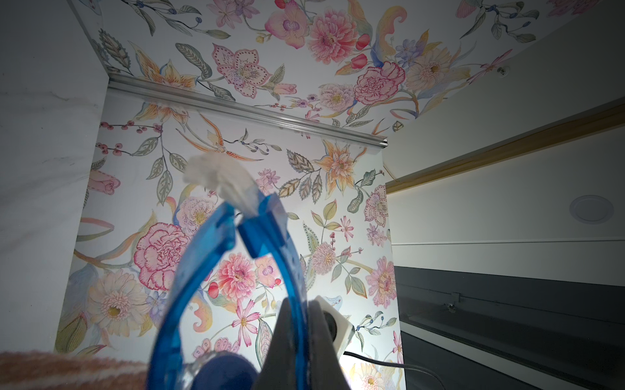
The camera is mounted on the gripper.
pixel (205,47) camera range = 52 cm
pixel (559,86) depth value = 120 cm
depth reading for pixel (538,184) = 128 cm
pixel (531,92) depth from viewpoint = 131 cm
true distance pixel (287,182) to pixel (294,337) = 70 cm
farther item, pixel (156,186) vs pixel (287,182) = Pixel (287,182)
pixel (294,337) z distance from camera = 7 cm
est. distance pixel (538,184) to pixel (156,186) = 189 cm
